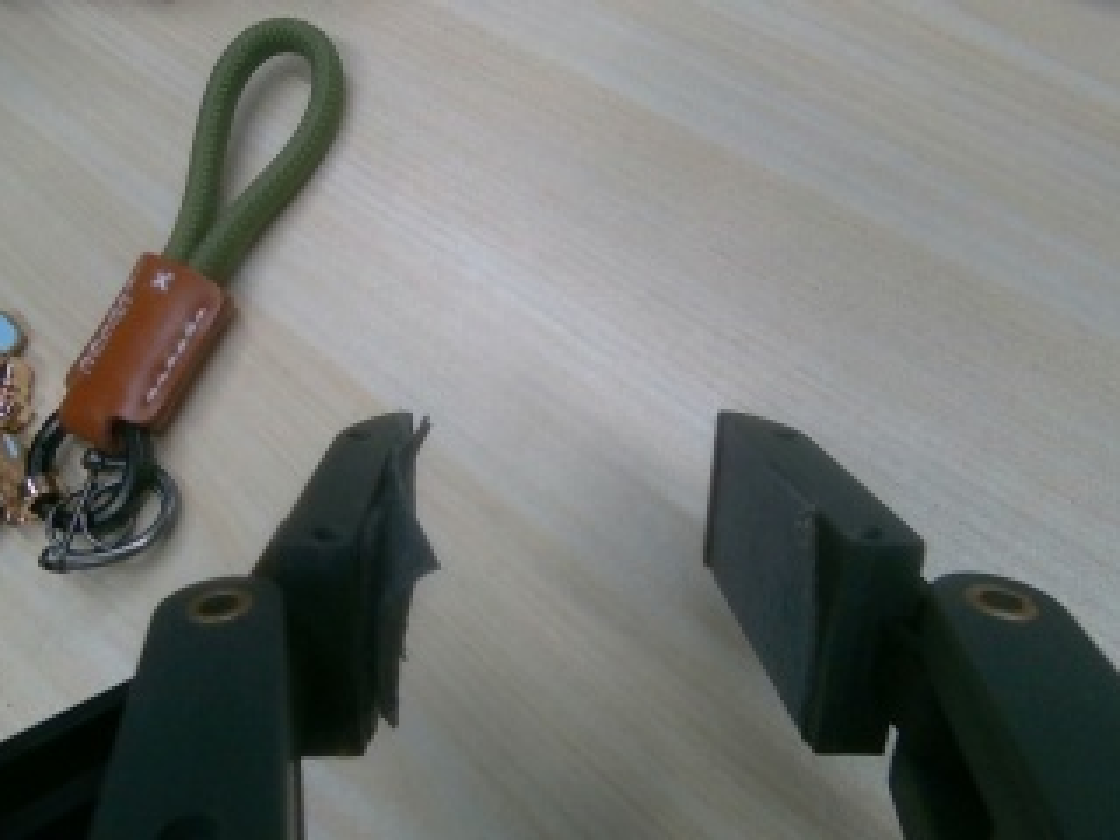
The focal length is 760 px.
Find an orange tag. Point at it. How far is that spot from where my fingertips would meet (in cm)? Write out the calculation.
Where the fingertips would meet: pixel (556, 464), depth ≈ 11.2 cm
Orange tag: pixel (138, 362), depth ≈ 15.1 cm
Forward = object depth − fingertip depth = 15.1 − 11.2 = 3.9 cm
Right of the fingertips ≈ -8.0 cm
Down from the fingertips ≈ -1.8 cm
Distance = √(forward² + right² + down²) = √(3.9² + (-8.0)² + (-1.8)²) = 9.1 cm
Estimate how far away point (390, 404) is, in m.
0.15
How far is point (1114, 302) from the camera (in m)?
0.13
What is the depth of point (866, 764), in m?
0.12
